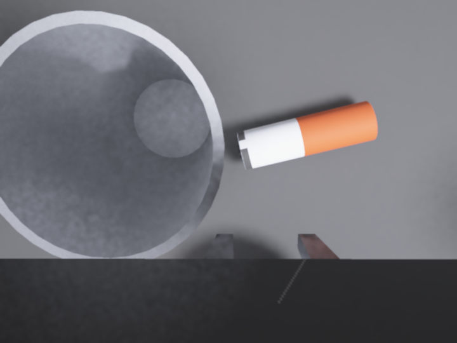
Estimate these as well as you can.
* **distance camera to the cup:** 16.4 cm
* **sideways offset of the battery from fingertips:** 2.8 cm to the right
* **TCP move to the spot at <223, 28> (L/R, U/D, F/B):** 1.5 cm to the left / 7.5 cm up / 10.3 cm forward
